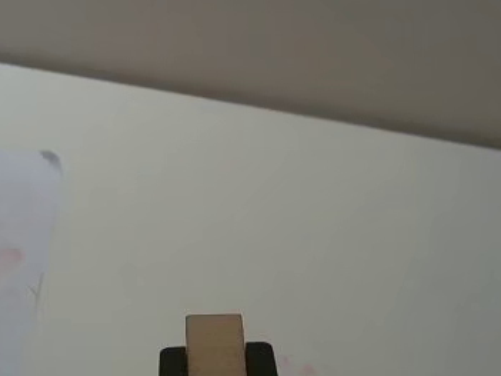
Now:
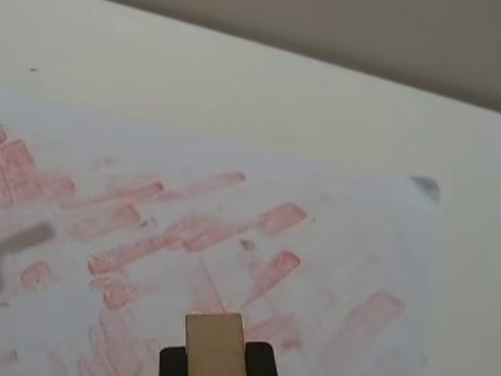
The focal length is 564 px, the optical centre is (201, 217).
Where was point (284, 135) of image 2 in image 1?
out of view
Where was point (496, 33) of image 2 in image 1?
[96, 28]
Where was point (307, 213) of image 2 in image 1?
out of view
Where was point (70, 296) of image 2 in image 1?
out of view
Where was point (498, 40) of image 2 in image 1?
[101, 34]
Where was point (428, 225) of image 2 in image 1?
[49, 189]
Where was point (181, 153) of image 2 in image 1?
out of view
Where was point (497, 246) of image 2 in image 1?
[103, 196]
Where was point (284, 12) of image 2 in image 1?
out of view
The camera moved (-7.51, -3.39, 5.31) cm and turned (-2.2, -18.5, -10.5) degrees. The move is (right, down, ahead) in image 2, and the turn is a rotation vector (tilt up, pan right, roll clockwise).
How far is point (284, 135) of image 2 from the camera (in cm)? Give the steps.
Match in image 1: out of view, so can't triangulate
Estimated depth ≈ 27.6 cm
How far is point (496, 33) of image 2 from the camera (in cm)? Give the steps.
Match in image 1: (96, 28)
Lens distortion: small
Corrected for the turn = (96, 28) rotated by (2.2, 18.5, 10.5) degrees = (318, 4)
Shift in x = 318 - 496 = -178 px
Pixels from centre = 318 - 201 = 117 px
Depth = (focal length * move right - pixels from centre * move ahead) / shift = (564 * (-7.51) - 117 * 5.31) / (-178) = (-4235.64 - 621.27) / (-178) = -4856.91 / (-178) = 27.3 cm
